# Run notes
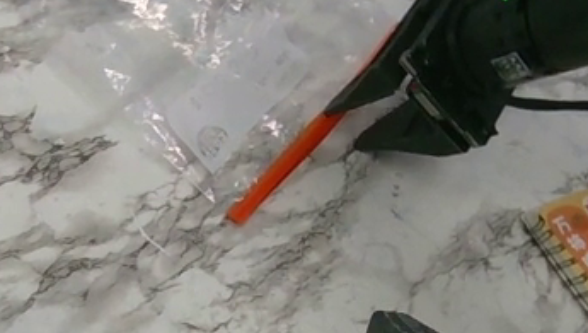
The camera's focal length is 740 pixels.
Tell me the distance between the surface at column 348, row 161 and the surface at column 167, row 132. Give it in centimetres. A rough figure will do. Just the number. 13
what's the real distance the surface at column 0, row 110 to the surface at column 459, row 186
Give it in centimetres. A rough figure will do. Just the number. 33
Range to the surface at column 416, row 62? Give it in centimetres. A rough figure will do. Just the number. 47
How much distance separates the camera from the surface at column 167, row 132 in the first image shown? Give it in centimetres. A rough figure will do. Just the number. 50
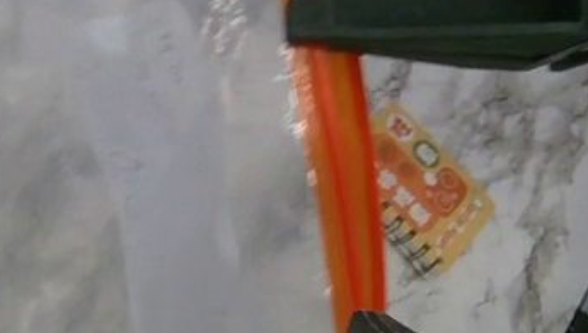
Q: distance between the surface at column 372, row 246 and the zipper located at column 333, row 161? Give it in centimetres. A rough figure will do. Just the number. 3
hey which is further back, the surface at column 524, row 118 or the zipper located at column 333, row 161 surface at column 524, row 118
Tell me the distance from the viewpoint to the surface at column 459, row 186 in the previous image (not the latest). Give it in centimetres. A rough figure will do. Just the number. 57
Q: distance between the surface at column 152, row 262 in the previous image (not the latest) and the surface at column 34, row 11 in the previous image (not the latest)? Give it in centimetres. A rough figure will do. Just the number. 21
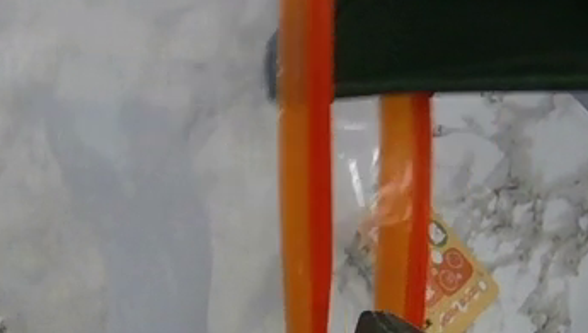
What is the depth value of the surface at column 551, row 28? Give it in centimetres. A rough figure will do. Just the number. 17
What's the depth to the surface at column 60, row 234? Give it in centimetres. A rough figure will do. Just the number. 42
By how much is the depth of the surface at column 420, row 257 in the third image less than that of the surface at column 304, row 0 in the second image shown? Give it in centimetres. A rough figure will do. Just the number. 3
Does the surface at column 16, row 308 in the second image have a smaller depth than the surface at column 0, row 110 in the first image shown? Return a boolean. true
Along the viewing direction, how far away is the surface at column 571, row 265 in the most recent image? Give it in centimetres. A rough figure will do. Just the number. 61
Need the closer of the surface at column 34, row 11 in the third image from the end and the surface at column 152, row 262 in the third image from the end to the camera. surface at column 152, row 262 in the third image from the end
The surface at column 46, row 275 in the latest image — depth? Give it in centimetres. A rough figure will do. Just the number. 41
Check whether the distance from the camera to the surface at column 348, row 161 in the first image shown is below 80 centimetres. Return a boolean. true
